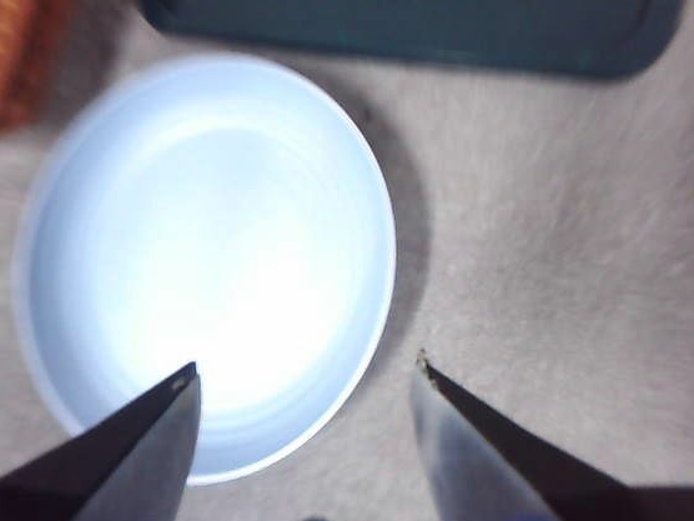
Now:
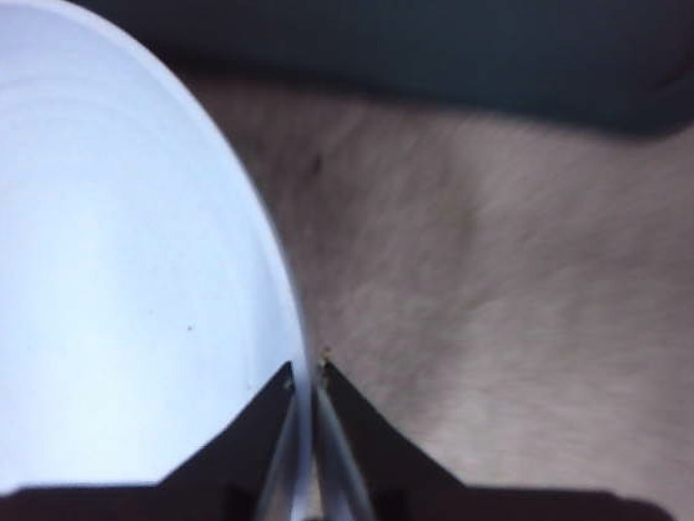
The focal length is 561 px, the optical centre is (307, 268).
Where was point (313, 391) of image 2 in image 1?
on the gripper
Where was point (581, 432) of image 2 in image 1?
[577, 297]
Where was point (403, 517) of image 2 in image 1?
on the gripper
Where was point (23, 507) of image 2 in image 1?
on the gripper
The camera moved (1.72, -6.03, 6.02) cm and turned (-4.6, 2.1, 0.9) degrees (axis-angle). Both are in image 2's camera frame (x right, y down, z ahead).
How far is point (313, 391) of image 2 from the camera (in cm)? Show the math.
In image 1: it moves with the camera, so can't triangulate
Depth ≈ 11.7 cm
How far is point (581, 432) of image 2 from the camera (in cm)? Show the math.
In image 1: (577, 297)
Lens distortion: small
Corrected for the turn = (577, 297) rotated by (4.6, -2.1, -0.9) degrees = (552, 248)
Disparity in y = 248 − 432 = -184 px
Pixels from centre = 248 − 268 = -20 px
Depth = (focal length × move down − pixels from centre × move ahead) / disparity = (561 × (-6.03) − (-20) × 6.02) / (-184) = (-3382.83 − (-120.4)) / (-184) = -3262.43 / (-184) = 17.7 cm
